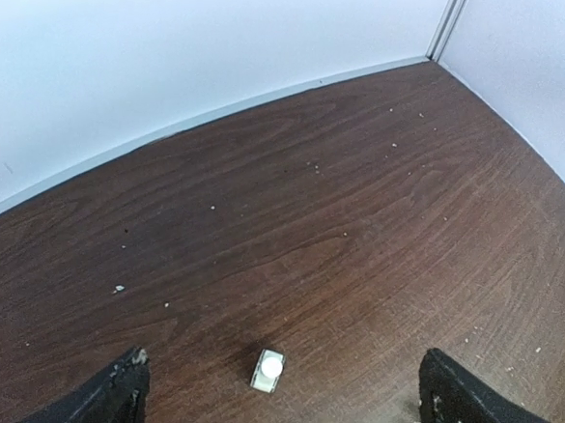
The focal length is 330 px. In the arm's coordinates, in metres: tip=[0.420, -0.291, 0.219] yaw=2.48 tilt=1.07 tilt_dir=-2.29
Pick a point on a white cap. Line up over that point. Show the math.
White cap: at (271, 364)
Where the gripper would land: (261, 396)
Gap right in the picture ≈ 0.006 m
Gap up in the picture ≈ 0.026 m
Picture right, in the arm's axes = (cos(yaw), sin(yaw)) = (cos(2.48), sin(2.48)) = (-0.789, 0.614)
Picture up, in the arm's axes = (-sin(yaw), cos(yaw)) = (-0.614, -0.789)
Move = gap right · picture right + gap up · picture up = 0.006 · (-0.789, 0.614) + 0.026 · (-0.614, -0.789) = (-0.021, -0.017) m
New position = tip + move = (0.420, -0.291) + (-0.021, -0.017) = (0.399, -0.308) m
Length of the move = √((-0.021)² + (-0.017)²) = 0.027 m
Already lined up (within 0.02 m)? 0.027 ≥ 0.02, so no
